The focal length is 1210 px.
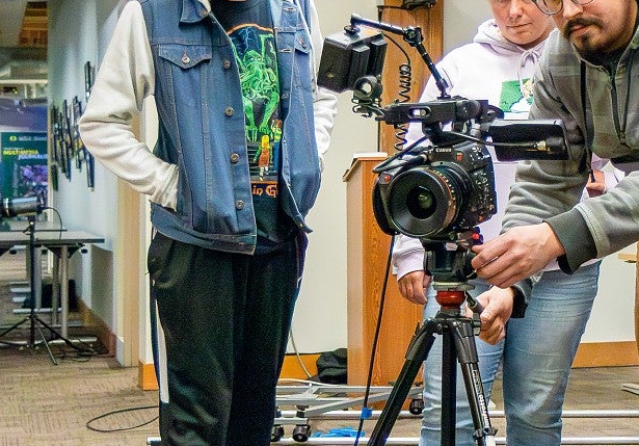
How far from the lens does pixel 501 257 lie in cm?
171

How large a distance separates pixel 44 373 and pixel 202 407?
433 cm

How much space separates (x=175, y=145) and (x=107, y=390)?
3.72m

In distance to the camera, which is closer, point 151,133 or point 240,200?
point 240,200

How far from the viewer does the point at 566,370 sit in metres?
2.47

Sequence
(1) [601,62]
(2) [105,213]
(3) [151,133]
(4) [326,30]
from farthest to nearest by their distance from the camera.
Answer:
(2) [105,213]
(4) [326,30]
(3) [151,133]
(1) [601,62]

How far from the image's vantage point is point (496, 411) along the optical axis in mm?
4932

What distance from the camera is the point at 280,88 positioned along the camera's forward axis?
2.36 meters

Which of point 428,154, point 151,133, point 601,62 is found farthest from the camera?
point 151,133

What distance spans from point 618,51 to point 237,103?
27.6 inches

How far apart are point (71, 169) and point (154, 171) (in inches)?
321

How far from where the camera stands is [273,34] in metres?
2.38

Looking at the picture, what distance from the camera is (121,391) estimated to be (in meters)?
5.76

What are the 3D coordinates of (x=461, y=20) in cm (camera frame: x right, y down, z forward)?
(70, -99, 602)

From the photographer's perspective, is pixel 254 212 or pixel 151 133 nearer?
pixel 254 212

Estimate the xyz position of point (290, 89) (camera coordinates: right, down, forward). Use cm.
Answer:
(-5, -25, 235)

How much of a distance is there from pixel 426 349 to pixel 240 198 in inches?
25.2

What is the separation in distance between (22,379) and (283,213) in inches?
165

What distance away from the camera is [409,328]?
16.7 feet

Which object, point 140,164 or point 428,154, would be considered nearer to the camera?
point 428,154

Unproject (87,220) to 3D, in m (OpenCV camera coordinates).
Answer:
(-1.66, 0.00, 9.00)

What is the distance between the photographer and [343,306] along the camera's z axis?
19.3ft

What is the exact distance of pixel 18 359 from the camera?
7.03 metres
